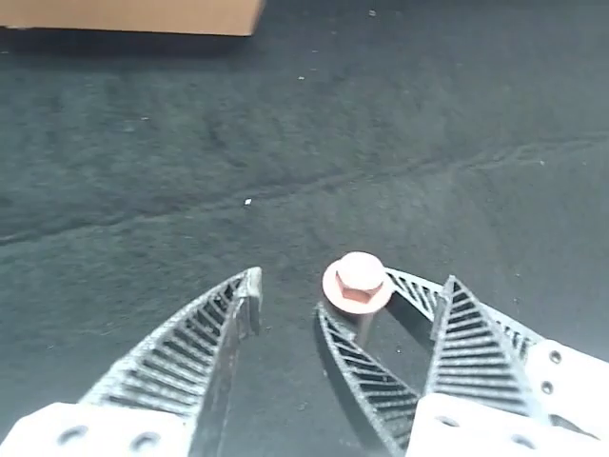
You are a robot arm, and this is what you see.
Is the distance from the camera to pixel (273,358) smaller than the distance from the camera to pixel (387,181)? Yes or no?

Yes

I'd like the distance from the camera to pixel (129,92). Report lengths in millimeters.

About 263 millimeters from the camera.

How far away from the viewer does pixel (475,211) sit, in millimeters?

316 millimeters or so.

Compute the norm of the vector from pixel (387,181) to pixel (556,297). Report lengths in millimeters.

Roughly 151 millimeters in a straight line.

